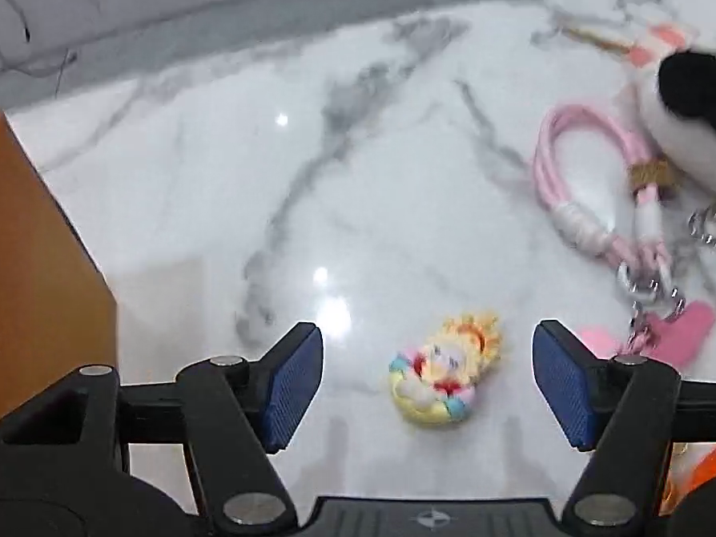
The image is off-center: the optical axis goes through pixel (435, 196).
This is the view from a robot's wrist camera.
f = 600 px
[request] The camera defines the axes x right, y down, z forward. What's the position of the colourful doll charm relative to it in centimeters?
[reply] 0.6, 6.5, 21.3
